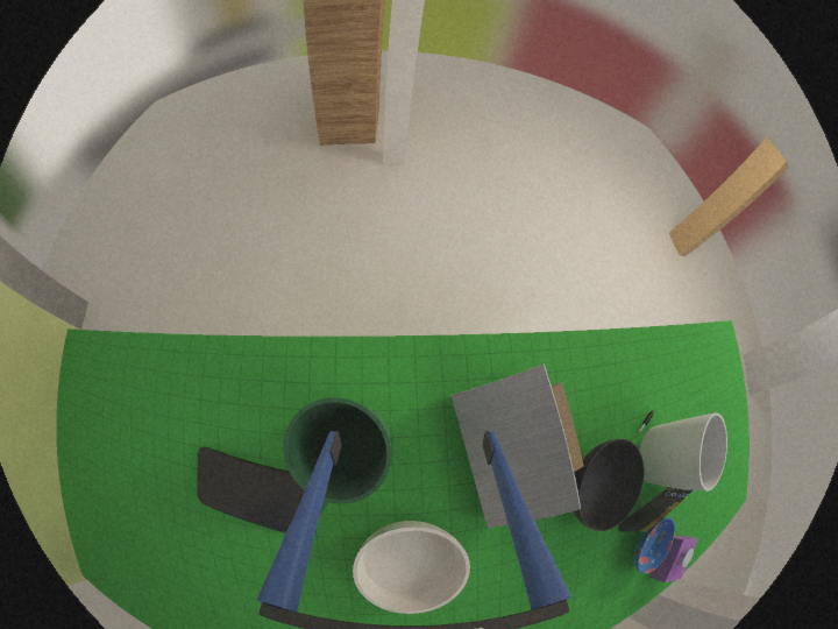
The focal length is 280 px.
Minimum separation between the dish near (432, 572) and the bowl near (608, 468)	125 millimetres
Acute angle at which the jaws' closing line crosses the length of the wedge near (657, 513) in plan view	7 degrees
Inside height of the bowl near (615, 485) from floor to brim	37 millimetres
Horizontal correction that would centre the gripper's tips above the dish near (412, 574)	147 millimetres
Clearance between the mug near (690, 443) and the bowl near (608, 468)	31 millimetres
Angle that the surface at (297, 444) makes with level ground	90 degrees
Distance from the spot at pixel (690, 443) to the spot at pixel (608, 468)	114 millimetres
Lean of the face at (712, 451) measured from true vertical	1 degree
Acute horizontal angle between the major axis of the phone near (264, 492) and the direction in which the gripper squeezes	5 degrees
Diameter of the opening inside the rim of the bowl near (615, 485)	110 millimetres
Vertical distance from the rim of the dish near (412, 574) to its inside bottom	28 millimetres
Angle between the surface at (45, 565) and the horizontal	90 degrees
